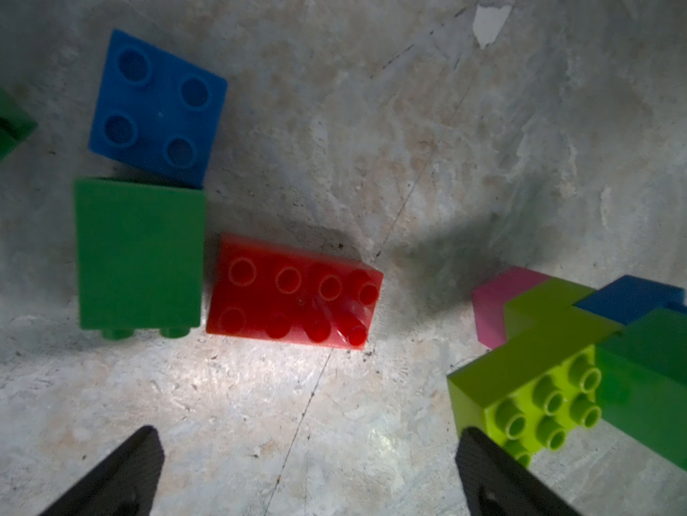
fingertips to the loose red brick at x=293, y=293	4.3 cm
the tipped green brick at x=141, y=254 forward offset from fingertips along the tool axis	1.6 cm
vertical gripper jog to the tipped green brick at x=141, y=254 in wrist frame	Up 5.0 cm
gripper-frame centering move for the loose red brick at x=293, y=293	Left 0.6 cm, then up 2.6 cm
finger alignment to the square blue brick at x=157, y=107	Left 4.4 cm, then up 8.3 cm
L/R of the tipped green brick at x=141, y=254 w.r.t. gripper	Left
